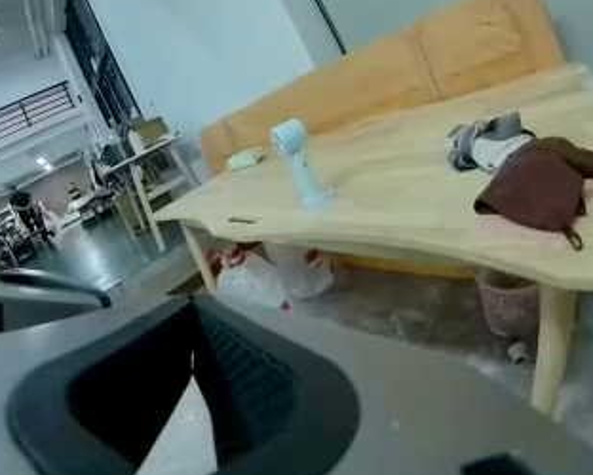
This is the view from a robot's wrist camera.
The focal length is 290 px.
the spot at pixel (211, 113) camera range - 1.828 metres
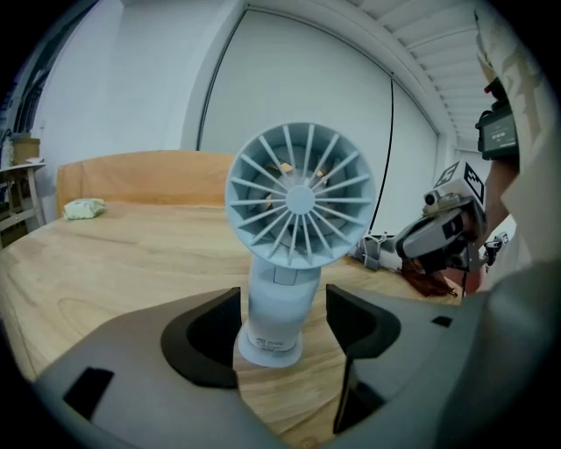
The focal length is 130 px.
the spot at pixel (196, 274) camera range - 0.184 metres
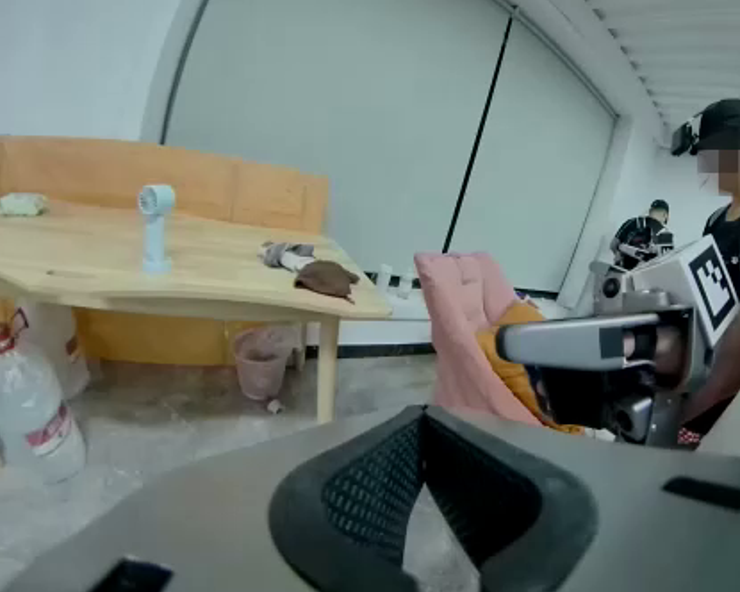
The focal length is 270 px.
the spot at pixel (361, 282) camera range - 0.738 metres
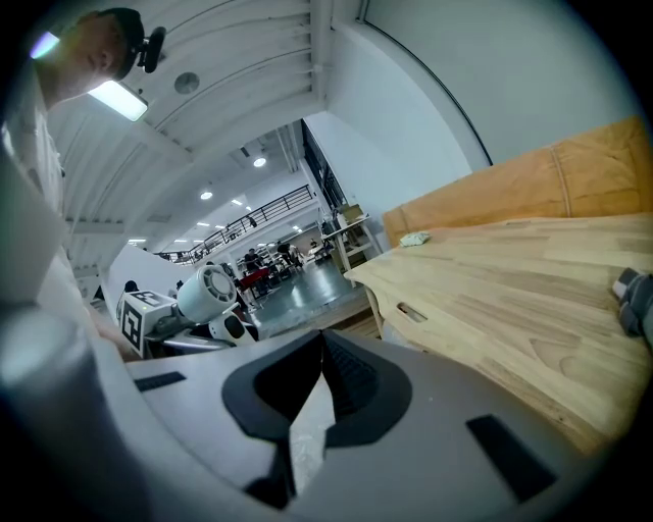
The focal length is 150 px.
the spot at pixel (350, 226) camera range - 1.811 metres
